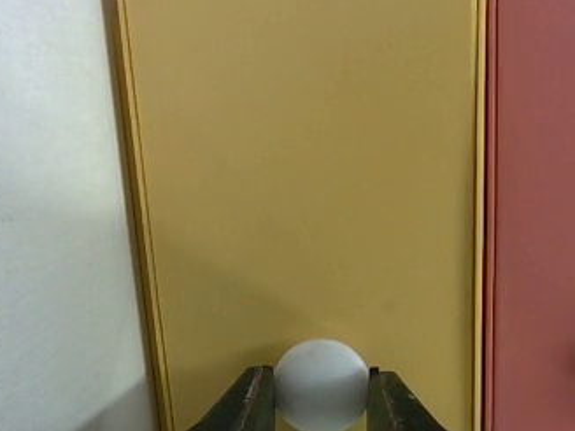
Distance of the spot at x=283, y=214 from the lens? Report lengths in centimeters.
about 14.2 centimeters
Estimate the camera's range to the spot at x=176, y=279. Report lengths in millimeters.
about 146 millimeters
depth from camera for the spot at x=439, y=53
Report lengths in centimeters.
about 13.6 centimeters
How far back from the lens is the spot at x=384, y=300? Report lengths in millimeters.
about 143 millimeters
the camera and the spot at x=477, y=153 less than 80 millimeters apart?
no
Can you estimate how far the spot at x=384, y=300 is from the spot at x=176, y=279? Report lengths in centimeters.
about 4.4 centimeters
